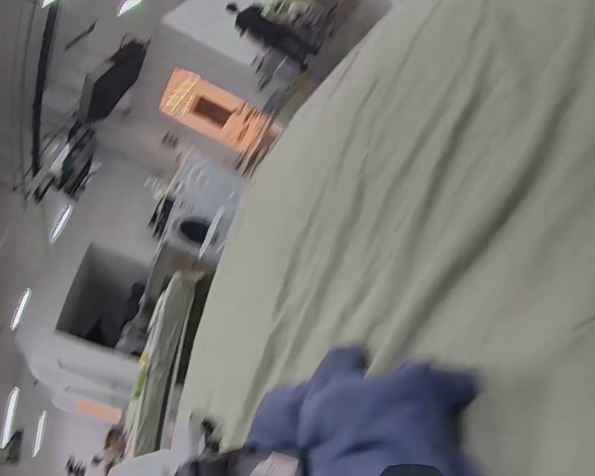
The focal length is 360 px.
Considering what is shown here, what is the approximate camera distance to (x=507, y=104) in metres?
0.246

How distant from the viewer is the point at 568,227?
0.496 ft

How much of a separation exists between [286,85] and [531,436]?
7.059 metres

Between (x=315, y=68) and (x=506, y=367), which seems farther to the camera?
(x=315, y=68)

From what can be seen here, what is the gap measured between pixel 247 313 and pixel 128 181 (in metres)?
8.314

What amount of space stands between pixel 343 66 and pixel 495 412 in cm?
97.6

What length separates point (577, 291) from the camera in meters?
0.131

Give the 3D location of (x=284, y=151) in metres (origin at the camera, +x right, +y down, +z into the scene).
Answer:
(-0.045, -0.247, 1.028)

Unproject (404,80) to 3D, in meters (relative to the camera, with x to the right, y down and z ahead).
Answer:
(0.134, -0.230, 0.472)

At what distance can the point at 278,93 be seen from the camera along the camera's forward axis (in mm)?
6705

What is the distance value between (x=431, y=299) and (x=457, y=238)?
47 millimetres

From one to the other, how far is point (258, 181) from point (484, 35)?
2.975 feet

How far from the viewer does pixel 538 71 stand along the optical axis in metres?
0.230

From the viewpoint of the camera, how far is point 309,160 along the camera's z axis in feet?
2.279

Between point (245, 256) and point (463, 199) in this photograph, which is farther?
point (245, 256)

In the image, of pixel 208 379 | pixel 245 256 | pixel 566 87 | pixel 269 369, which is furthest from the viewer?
pixel 245 256

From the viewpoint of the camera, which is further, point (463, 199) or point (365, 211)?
point (365, 211)

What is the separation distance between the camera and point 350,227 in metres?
0.387

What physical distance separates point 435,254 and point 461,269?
0.106 ft

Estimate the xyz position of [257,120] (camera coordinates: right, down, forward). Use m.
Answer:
(-0.988, -2.603, 7.903)

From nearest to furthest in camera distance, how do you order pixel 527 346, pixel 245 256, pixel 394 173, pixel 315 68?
pixel 527 346
pixel 394 173
pixel 245 256
pixel 315 68

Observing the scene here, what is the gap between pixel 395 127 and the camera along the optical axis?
16.18 inches

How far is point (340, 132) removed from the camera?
23.60 inches
